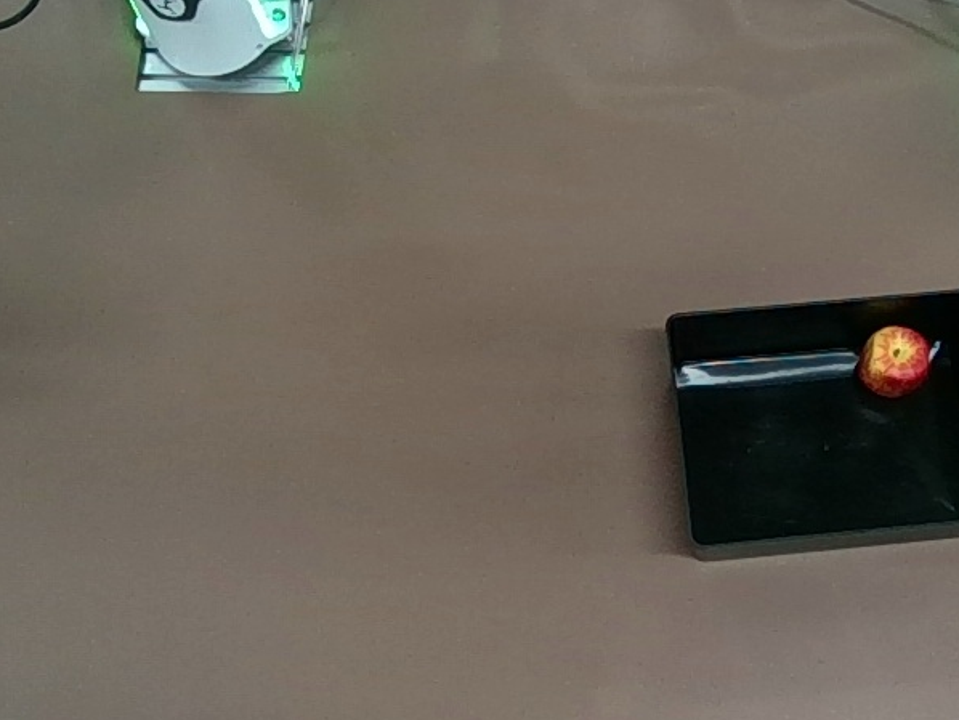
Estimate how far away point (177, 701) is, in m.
1.03
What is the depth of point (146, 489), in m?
1.10
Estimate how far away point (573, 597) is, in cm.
106.2
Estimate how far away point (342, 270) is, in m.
1.18
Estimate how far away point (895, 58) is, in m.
1.27
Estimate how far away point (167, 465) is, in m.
1.11
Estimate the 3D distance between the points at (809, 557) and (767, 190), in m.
0.43
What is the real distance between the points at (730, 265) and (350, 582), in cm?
53.8
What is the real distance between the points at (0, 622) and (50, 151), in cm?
55.8
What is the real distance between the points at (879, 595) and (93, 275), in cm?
93.2
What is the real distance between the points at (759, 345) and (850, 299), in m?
0.11
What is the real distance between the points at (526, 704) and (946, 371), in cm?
56.8
